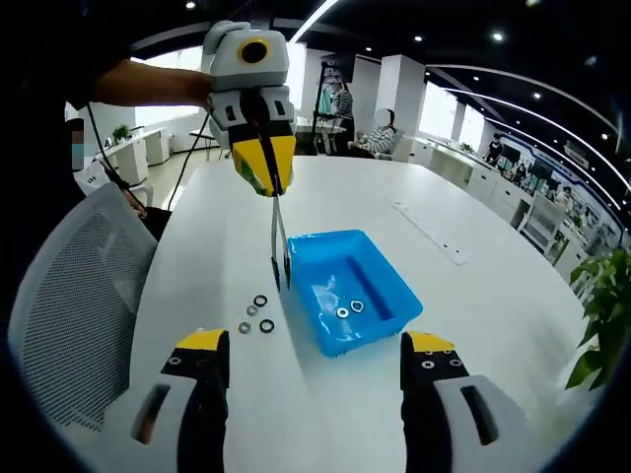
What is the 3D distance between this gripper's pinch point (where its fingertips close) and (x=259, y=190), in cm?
10.7

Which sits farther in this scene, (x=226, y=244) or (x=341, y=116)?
(x=341, y=116)

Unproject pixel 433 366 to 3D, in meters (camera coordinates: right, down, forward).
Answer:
(0.068, 0.074, 0.092)

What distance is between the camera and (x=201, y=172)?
0.629 meters

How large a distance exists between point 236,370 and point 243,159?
20.3cm

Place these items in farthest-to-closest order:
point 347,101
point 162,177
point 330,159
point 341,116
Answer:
point 162,177
point 347,101
point 341,116
point 330,159

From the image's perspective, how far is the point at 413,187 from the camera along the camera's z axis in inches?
27.76

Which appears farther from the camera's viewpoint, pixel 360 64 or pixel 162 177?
pixel 360 64

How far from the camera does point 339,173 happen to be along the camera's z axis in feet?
2.318

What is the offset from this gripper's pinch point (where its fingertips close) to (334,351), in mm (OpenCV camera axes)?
(13, 50, 62)

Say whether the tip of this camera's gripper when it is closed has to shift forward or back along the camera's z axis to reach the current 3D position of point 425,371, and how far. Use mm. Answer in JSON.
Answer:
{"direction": "back", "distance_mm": 36}

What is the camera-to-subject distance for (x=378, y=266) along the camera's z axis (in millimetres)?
286

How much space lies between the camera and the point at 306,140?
2.605 m

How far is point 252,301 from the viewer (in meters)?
0.257

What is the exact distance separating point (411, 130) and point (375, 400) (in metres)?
4.884

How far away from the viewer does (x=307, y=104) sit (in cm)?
361.1

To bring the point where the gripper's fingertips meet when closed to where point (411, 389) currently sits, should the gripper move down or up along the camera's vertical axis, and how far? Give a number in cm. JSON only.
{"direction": "down", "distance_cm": 2.0}

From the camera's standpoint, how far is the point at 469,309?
267 mm

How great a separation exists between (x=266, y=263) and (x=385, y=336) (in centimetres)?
20.4

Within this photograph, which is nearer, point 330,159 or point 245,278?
point 245,278

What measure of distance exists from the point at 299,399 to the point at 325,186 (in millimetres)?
534

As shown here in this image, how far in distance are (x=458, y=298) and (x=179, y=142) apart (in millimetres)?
4875

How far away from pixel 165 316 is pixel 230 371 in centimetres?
11.9

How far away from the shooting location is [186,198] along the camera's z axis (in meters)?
0.466

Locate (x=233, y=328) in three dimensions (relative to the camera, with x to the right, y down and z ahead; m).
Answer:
(-0.101, 0.106, 0.219)

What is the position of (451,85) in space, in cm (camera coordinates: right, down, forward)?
(353.1, -409.9, 346.1)

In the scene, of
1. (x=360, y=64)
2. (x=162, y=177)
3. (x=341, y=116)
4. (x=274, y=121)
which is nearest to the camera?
(x=274, y=121)
